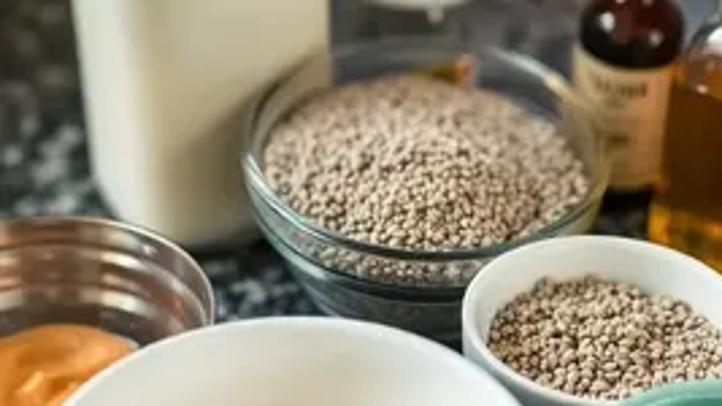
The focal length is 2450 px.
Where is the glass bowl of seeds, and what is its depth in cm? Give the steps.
Location: (417, 174)
Opposite edges: (255, 207), (598, 136)
Apparent span = sqrt((598 - 255)^2 + (207 - 136)^2) = 350 px
Actual span: about 11.0 cm
Depth = focal length * actual span / apparent span = 2450 * 11.0 / 350 = 77.0 cm
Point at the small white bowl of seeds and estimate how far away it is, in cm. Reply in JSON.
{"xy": [601, 326], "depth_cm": 72.8}
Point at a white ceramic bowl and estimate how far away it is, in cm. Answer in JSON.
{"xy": [615, 269], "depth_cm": 75.0}
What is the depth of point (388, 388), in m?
0.690
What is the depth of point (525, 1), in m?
0.953
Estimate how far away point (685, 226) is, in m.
0.802
